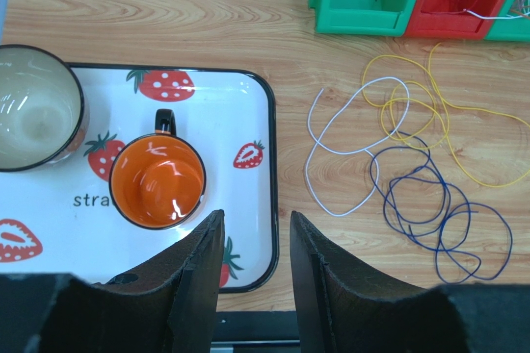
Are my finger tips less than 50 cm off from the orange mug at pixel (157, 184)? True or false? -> true
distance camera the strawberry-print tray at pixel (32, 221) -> It's roughly 35.1 cm from the lens.
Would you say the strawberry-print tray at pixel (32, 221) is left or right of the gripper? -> For the strawberry-print tray at pixel (32, 221), it's left.
